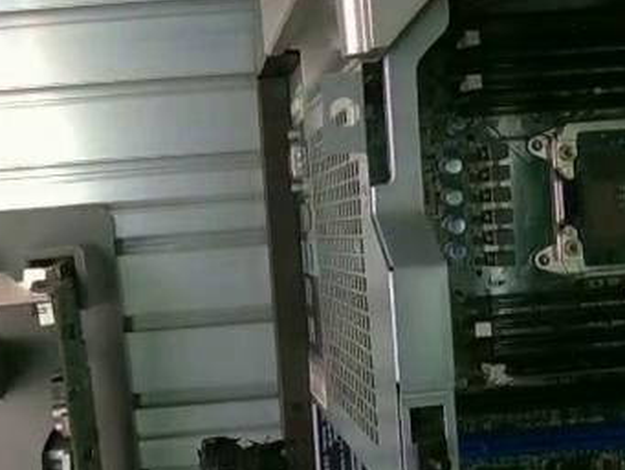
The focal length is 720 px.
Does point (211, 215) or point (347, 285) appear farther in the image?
point (211, 215)

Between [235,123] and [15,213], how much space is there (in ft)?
0.395

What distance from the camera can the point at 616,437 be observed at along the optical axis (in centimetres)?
37.8

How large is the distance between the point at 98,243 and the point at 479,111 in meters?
0.198

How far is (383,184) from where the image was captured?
0.224 meters

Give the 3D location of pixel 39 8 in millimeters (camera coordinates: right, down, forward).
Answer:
(-137, -115, 351)

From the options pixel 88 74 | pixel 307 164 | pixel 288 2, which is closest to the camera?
pixel 288 2

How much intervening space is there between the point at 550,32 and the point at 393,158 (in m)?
0.190

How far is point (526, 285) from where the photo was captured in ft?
1.222

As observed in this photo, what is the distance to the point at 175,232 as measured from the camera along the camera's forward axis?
36.3 cm

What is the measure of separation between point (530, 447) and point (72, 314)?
232 millimetres

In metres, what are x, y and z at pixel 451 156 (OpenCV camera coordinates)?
(0.066, -0.038, 0.367)

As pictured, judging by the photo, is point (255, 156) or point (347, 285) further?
point (255, 156)

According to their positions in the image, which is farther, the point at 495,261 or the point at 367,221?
the point at 495,261

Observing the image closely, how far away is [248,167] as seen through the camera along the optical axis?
14.50 inches

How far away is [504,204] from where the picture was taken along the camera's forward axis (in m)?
0.370

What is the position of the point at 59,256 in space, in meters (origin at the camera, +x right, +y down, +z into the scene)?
(-0.113, 0.009, 0.312)

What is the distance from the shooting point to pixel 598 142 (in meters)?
0.378

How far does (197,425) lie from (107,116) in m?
0.164

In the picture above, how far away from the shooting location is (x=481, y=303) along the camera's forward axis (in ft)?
1.206

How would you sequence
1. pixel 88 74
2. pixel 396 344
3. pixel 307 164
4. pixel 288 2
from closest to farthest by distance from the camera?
pixel 396 344, pixel 288 2, pixel 307 164, pixel 88 74

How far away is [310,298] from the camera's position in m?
0.342

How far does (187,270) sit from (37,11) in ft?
0.497
